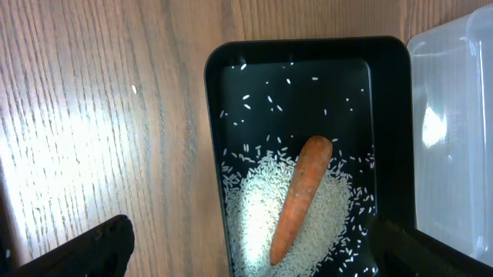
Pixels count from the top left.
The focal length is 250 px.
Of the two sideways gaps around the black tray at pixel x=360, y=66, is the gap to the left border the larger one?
yes

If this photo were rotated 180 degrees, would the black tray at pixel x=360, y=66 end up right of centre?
no

